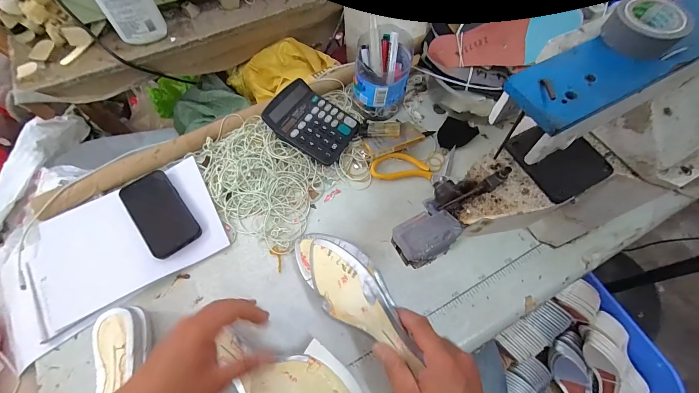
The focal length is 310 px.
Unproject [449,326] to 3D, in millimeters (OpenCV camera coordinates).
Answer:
(141, 183, 433)

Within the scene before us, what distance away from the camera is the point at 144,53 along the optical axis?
775mm

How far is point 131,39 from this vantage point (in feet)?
2.543

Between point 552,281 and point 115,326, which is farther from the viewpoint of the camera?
point 552,281

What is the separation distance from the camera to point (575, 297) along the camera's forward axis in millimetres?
918

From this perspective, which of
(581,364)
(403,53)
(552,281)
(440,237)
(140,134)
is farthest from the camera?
(140,134)

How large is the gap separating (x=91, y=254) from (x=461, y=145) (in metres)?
0.647

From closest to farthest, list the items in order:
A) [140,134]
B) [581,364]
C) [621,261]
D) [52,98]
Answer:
[52,98] → [581,364] → [140,134] → [621,261]

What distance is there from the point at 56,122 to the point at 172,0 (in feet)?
1.740

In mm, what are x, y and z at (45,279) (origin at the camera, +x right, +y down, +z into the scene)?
(-455, 125, 462)

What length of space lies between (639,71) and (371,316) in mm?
327

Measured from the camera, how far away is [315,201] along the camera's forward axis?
1.693ft

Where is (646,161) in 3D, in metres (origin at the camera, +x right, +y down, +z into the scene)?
(0.298, -0.035, 0.309)

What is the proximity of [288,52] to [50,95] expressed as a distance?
1.960ft

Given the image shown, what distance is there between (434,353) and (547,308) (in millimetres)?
788

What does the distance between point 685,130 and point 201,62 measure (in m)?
1.015

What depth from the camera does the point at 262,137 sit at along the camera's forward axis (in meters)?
0.541

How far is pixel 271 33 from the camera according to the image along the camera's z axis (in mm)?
907

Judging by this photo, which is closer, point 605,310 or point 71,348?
point 71,348

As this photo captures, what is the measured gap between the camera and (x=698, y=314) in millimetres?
1059

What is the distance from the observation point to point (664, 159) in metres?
0.302

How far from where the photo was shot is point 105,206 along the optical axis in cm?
52.1

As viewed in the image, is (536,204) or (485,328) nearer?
(536,204)
